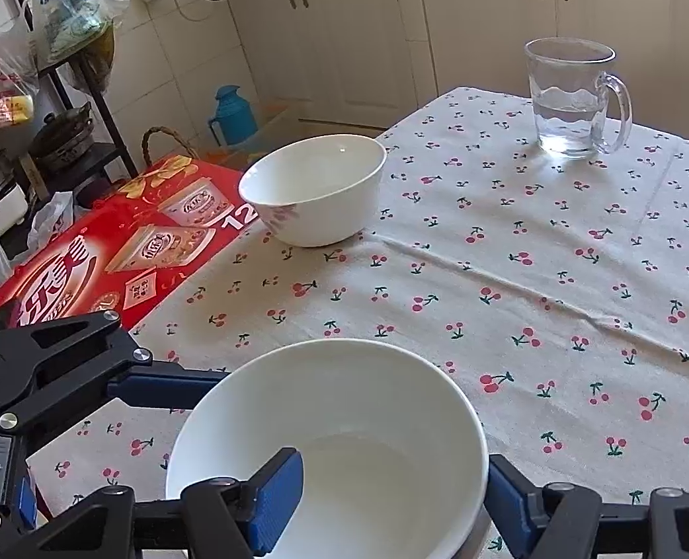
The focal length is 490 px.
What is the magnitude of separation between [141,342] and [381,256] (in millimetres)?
189

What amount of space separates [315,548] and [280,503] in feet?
0.168

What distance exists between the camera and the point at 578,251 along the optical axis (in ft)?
1.019

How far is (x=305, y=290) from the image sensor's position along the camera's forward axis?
0.343 metres

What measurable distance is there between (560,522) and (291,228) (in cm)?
29.0

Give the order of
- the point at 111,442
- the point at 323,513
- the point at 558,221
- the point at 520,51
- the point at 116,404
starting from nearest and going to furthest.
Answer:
1. the point at 323,513
2. the point at 111,442
3. the point at 116,404
4. the point at 558,221
5. the point at 520,51

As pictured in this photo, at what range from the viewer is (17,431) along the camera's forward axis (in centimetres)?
13.4

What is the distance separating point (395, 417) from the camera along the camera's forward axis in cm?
16.4

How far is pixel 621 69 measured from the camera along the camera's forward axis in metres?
0.935

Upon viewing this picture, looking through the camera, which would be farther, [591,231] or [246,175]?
[246,175]

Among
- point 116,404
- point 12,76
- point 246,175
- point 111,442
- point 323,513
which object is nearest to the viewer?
point 323,513

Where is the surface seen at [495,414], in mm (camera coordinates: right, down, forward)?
(76, 68, 234)

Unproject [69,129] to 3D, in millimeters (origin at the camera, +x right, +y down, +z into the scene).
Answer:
(-800, -456, 1226)

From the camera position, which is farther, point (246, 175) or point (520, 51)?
point (520, 51)

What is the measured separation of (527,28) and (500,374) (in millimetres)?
1098

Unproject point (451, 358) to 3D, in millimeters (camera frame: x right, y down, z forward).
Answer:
(60, 44, 269)

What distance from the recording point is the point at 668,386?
217 mm

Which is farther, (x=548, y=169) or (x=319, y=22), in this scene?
(x=319, y=22)

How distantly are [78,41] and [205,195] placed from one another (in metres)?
0.802

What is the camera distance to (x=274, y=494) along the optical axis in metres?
0.106

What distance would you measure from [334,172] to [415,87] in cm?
113.7

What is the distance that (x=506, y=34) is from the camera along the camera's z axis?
108.9cm

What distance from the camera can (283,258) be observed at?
37.4 centimetres
